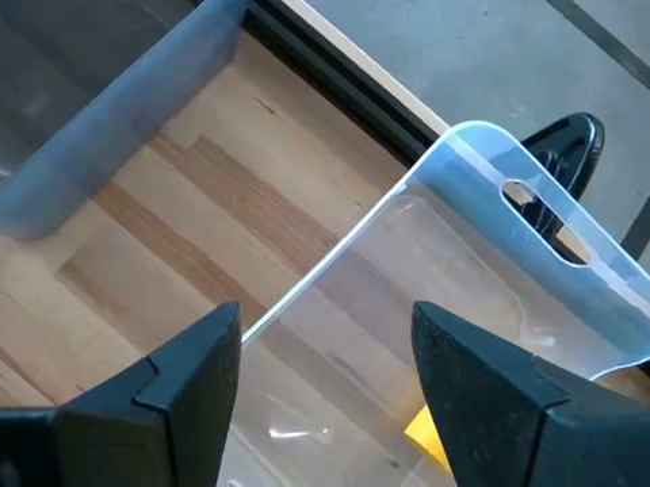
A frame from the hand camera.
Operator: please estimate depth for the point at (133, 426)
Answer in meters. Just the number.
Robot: 0.048
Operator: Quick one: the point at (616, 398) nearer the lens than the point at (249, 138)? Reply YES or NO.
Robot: YES
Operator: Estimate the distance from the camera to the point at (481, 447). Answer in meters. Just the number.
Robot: 0.077
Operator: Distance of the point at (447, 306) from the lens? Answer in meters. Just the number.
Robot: 0.273
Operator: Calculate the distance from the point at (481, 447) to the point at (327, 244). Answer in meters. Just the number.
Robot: 0.192
